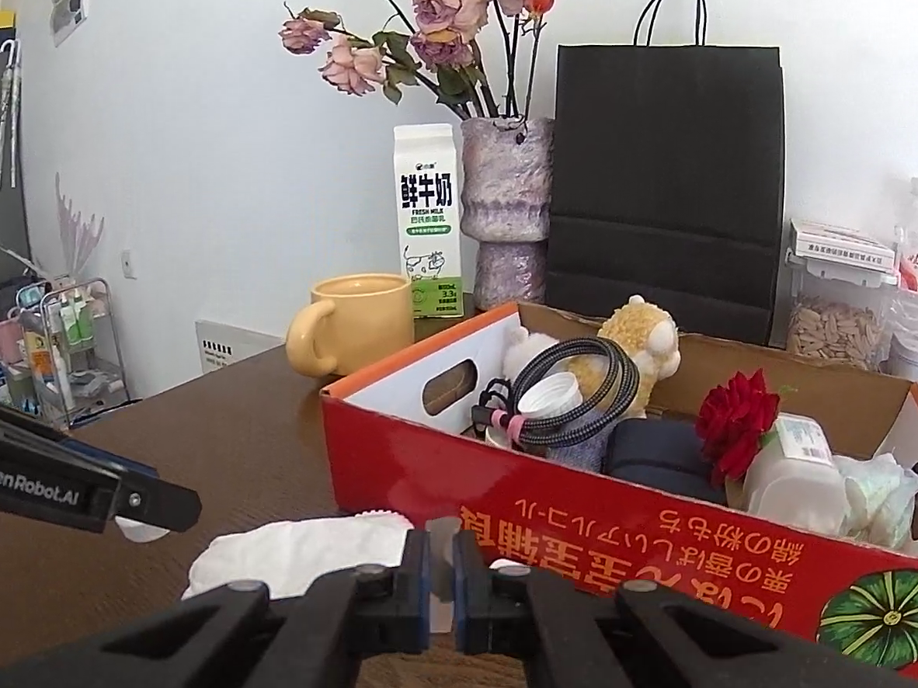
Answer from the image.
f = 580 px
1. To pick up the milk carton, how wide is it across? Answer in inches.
About 2.7 in.
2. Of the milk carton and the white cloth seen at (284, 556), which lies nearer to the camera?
The white cloth.
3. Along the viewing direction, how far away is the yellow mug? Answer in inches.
About 19.6 in.
